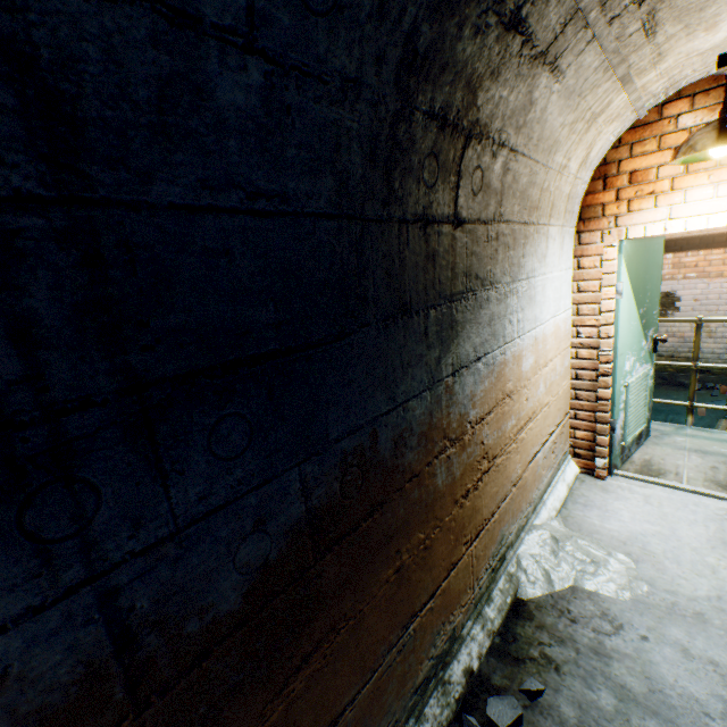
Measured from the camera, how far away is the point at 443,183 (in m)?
1.42

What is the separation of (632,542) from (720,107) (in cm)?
298

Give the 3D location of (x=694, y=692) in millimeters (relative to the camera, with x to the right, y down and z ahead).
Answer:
(1569, 1558, 1723)

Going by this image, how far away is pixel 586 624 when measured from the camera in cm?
209

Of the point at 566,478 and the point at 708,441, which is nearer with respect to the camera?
the point at 566,478

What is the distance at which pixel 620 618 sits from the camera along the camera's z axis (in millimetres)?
2102

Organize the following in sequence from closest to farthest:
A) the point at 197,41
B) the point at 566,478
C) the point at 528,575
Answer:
the point at 197,41
the point at 528,575
the point at 566,478

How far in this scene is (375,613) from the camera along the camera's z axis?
137 centimetres

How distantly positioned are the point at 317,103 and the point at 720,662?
9.91 ft

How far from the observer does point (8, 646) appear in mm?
605

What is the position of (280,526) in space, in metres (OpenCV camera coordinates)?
(-0.23, 0.45, 1.00)

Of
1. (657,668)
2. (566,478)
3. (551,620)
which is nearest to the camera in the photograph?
(657,668)

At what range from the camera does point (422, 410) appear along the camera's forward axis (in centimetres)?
150

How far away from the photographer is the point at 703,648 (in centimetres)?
190

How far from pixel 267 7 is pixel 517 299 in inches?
74.6

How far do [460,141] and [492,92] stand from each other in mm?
219

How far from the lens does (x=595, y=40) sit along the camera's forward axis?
1.56m

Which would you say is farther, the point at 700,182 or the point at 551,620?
the point at 700,182

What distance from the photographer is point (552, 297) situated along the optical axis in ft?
9.05

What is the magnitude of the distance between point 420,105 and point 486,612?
252cm

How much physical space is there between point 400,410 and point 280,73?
1.06 metres

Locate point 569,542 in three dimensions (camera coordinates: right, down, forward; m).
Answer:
(1.46, 1.27, 2.57)

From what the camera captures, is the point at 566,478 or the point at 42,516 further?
the point at 566,478
